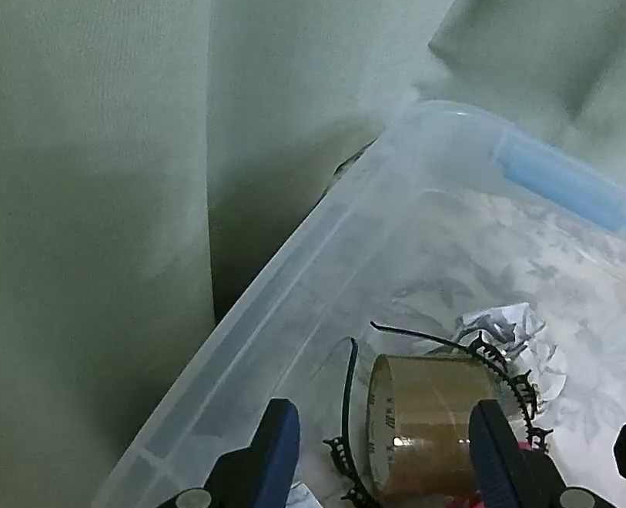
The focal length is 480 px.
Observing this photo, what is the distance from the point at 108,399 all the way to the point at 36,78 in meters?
0.216

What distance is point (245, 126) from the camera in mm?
379

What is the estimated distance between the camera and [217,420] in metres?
0.155

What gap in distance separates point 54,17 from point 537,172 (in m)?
0.261

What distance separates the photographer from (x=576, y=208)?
25.8 centimetres

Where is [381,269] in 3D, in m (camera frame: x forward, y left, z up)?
(0.388, -0.056, -0.012)

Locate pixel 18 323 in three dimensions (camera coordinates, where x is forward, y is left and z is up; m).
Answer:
(0.191, 0.141, -0.029)

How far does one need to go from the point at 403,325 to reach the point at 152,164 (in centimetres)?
21.8

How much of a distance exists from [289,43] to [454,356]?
0.796 feet

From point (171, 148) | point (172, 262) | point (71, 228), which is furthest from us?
point (172, 262)

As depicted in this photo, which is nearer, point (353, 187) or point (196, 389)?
point (196, 389)

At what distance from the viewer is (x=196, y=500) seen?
0.077 meters

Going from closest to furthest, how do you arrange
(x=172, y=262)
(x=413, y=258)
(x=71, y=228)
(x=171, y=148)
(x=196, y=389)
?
(x=196, y=389)
(x=71, y=228)
(x=171, y=148)
(x=172, y=262)
(x=413, y=258)

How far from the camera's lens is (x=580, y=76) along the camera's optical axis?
0.326 meters

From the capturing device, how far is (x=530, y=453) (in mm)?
84

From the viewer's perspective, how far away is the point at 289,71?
33.9 centimetres

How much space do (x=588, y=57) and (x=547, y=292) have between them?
211 millimetres

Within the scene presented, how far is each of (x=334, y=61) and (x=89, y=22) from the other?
8.49 inches

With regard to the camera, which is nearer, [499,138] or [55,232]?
[55,232]

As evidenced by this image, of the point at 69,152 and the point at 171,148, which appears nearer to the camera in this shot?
the point at 69,152

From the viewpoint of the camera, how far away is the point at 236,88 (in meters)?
0.352

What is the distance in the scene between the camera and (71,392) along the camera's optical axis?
0.247 m

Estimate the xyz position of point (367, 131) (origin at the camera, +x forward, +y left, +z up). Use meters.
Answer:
(0.428, -0.049, 0.114)
